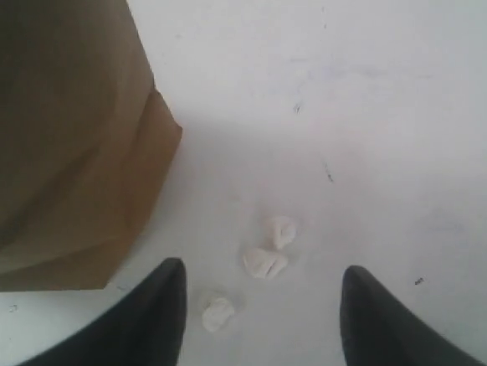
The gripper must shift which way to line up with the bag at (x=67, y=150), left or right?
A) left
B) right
A) left
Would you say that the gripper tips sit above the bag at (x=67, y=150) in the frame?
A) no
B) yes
A) no
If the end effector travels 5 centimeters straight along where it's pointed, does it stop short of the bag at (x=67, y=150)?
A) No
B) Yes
B) Yes
